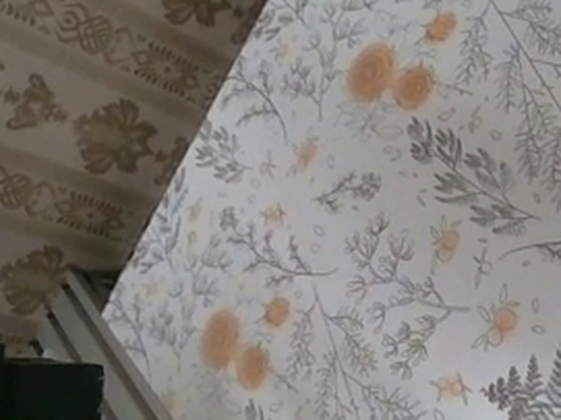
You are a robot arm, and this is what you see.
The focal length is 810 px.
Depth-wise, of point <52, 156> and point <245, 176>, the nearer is point <245, 176>.
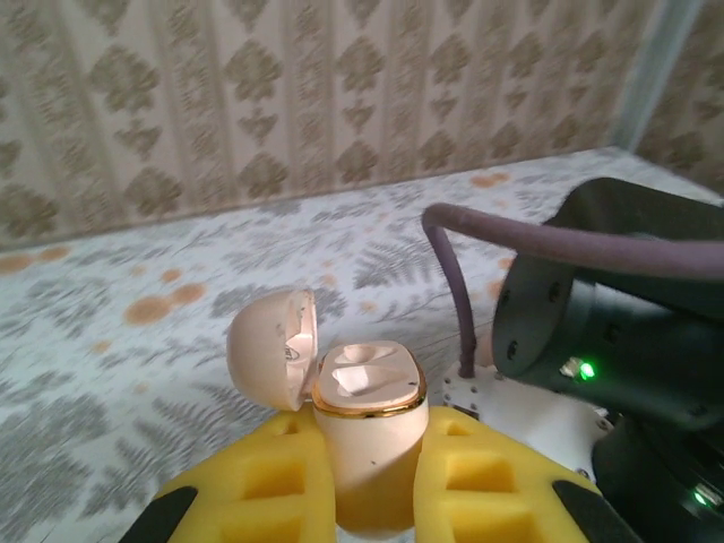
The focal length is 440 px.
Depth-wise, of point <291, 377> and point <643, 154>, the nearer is point <291, 377>.
